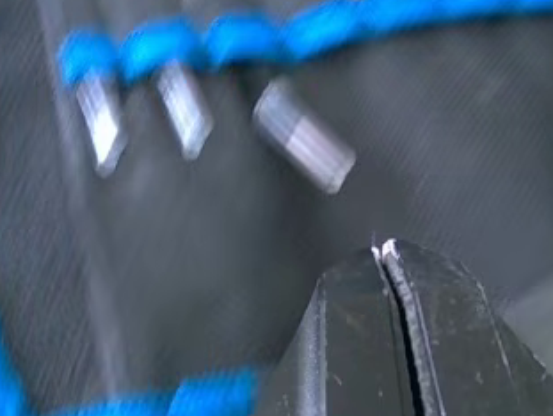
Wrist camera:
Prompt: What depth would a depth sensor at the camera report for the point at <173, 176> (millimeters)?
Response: 131

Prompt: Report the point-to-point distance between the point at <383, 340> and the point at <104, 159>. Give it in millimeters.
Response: 82

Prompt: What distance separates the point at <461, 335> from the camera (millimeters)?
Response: 69

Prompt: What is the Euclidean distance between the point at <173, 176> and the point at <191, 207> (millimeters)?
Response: 8

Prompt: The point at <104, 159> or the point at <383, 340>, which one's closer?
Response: point at <383, 340>

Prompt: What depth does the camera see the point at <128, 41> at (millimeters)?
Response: 156

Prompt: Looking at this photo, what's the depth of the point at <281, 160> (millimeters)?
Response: 138

